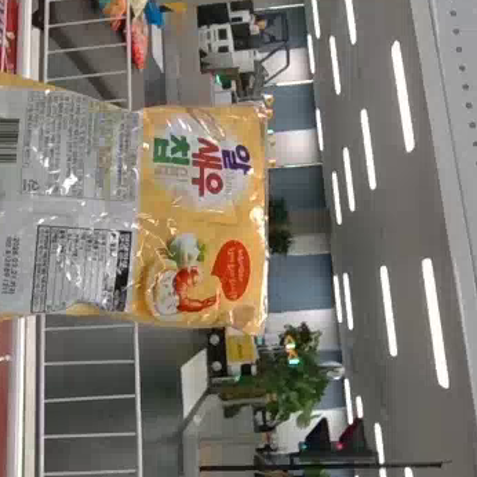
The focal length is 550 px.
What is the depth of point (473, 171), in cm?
40.6
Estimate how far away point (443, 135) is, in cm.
42.1
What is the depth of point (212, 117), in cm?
42.6
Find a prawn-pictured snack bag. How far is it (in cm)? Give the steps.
Location: (95, 206)
Edge pixels: (100, 311), (114, 106)
Size in pixels = sqrt((114 - 100)^2 + (311 - 106)^2) = 205 px
True size: about 14.1 cm
Depth = focal length * true size / size in pixels = 550 * 14.1 / 205 = 37.8 cm
